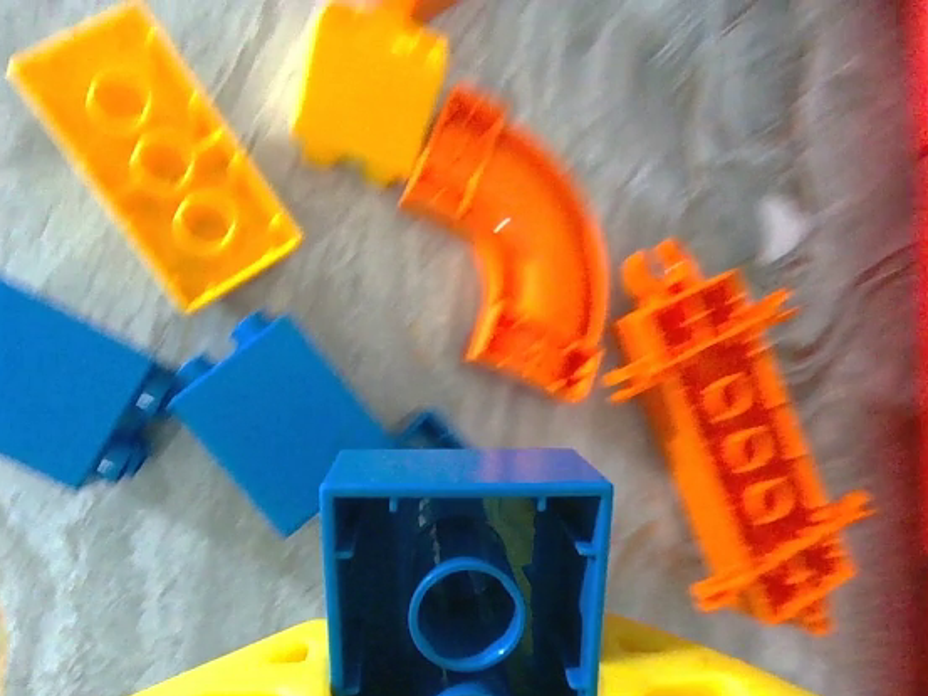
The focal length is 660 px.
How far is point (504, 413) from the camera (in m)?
0.187
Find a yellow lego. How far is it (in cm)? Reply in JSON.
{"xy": [108, 84], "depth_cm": 14.5}
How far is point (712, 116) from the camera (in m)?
0.206
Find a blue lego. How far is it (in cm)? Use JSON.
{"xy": [15, 376], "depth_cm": 13.0}
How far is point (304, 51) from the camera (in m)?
0.176
